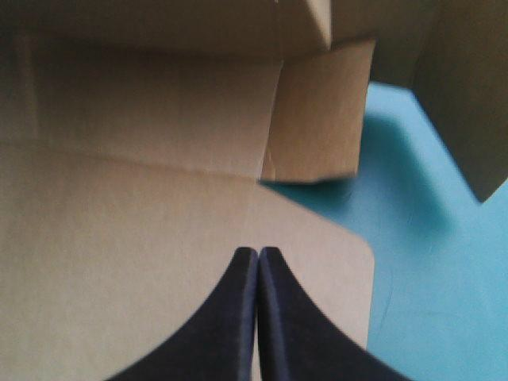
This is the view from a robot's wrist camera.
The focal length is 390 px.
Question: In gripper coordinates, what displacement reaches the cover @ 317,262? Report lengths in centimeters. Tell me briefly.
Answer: Move 4.4 centimeters right, 8.4 centimeters down and 13.3 centimeters forward.

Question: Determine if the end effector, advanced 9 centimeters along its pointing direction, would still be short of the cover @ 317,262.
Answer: yep

